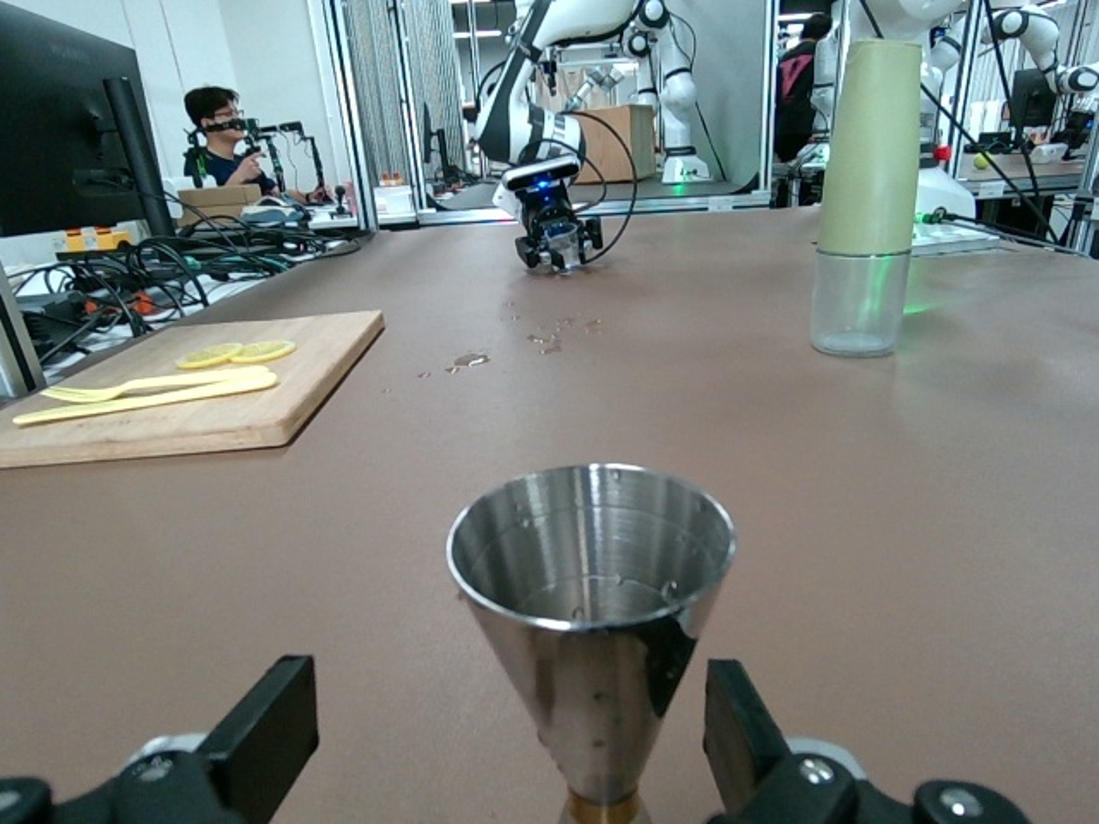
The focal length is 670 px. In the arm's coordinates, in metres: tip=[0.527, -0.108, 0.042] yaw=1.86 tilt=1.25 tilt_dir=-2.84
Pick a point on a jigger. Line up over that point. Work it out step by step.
Jigger: at (589, 567)
Where the gripper would land: (536, 822)
Error right in the image ~ 0.020 m
Error up in the image ~ -0.017 m, ignoring height (the point only appears above the landing spot because of the viewpoint)
Image right, in the arm's axes = (cos(yaw), sin(yaw)) = (cos(1.86), sin(1.86)) = (-0.285, 0.958)
Image up, in the arm's axes = (-sin(yaw), cos(yaw)) = (-0.958, -0.285)
Move = error right * image right + error up * image up = 0.020 * (-0.285, 0.958) + (-0.017) * (-0.958, -0.285) = (0.011, 0.024) m
Goal = tip + move = (0.527, -0.108) + (0.011, 0.024) = (0.538, -0.084) m
Distance to move = sqrt(0.011**2 + 0.024**2) = 0.026 m
Lined up already (within 0.02 m)? 0.026 >= 0.02, so no
